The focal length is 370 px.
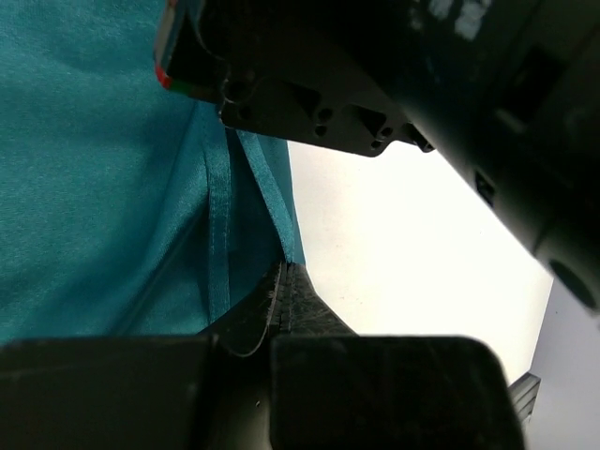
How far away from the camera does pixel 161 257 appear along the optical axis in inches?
4.74

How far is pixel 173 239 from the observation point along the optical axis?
12.2 cm

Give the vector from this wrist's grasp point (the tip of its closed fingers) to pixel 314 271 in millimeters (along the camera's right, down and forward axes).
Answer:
(13, 7, 61)

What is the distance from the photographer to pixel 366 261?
240 mm

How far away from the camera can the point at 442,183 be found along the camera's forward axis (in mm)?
280

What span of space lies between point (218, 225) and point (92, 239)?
40 millimetres

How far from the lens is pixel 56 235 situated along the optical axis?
10.2 cm

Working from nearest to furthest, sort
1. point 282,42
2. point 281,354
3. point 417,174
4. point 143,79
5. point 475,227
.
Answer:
point 281,354, point 282,42, point 143,79, point 417,174, point 475,227

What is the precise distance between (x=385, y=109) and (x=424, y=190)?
195 mm

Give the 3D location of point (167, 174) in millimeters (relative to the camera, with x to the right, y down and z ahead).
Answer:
(-45, -19, 123)

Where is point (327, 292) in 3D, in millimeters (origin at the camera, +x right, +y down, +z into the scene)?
(15, 37, 222)

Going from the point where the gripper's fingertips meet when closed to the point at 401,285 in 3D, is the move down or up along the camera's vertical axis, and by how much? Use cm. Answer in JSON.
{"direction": "down", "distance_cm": 2.5}

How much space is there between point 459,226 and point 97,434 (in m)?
0.32

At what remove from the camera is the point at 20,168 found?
95 millimetres

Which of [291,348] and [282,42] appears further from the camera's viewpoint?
[282,42]

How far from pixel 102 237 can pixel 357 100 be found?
0.08 meters

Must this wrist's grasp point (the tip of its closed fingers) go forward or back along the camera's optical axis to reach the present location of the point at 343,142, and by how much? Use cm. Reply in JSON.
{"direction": "back", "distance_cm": 5.8}

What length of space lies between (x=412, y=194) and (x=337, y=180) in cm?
7.7

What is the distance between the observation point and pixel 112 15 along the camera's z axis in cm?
9.7

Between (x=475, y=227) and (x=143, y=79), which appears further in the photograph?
(x=475, y=227)

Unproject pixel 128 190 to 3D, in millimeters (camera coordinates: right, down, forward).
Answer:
(-54, -12, 113)

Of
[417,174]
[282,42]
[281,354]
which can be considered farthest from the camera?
[417,174]

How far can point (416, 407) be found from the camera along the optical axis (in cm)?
3.0

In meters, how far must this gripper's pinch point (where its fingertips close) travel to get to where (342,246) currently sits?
0.08

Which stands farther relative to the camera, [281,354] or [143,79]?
[143,79]

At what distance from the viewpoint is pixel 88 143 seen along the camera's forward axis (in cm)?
10.3

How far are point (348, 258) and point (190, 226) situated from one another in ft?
0.40
